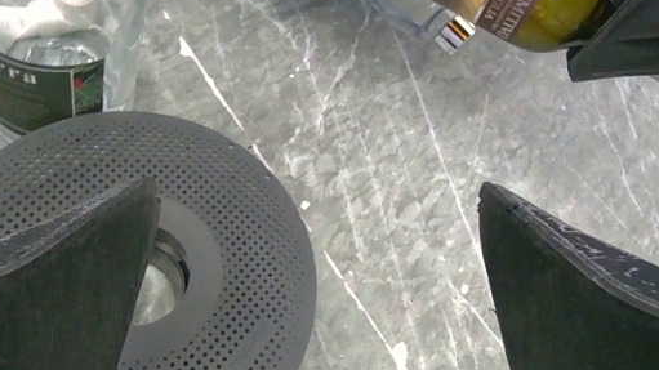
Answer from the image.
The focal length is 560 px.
Suppose someone nudged the grey perforated disc closer to the gripper. In the camera's view, would it shift left or right?
(A) right
(B) left
Answer: (A)
Seen from the wrist camera, should the robot steer its gripper right or left to retreat from the grey perforated disc?
(A) right
(B) left
Answer: (A)
